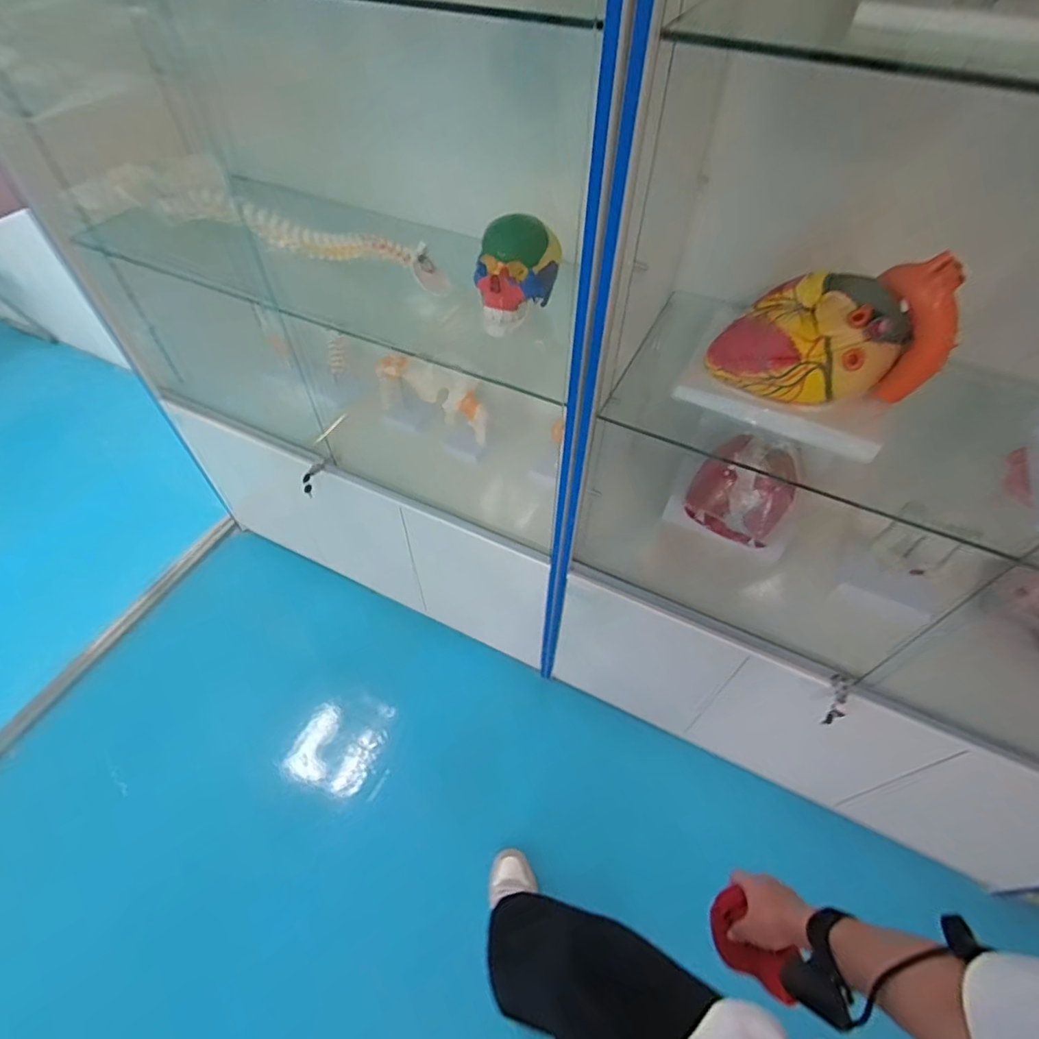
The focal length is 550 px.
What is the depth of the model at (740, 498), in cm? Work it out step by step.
Endpoints: (768, 442), (717, 536)
Actual size ≈ 20.4 cm
Apparent size = √((768 − 717)² + (536 − 442)²) = 107 px
Depth = focal length × actual size ÷ apparent size = 550 × 20.4 ÷ 107 = 104.9 cm
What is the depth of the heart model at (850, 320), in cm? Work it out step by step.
Endpoints: (702, 359), (959, 320)
Actual size ≈ 33.9 cm
Apparent size = √((959 − 702)² + (359 − 320)²) = 260 px
Depth = focal length × actual size ÷ apparent size = 550 × 33.9 ÷ 260 = 71.7 cm
